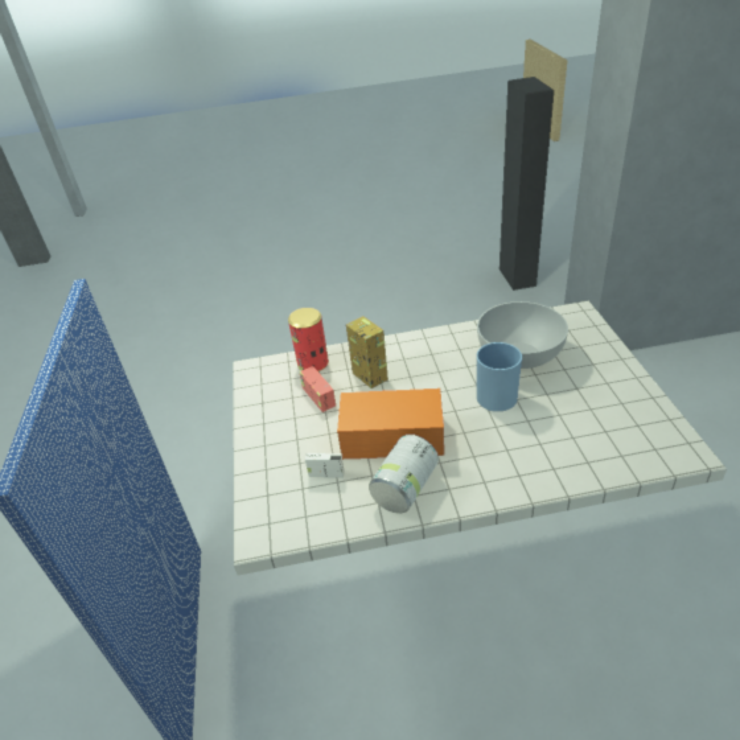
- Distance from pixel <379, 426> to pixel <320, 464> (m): 0.117
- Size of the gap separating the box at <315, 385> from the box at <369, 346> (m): 0.073
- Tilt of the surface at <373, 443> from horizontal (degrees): 90
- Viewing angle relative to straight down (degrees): 51
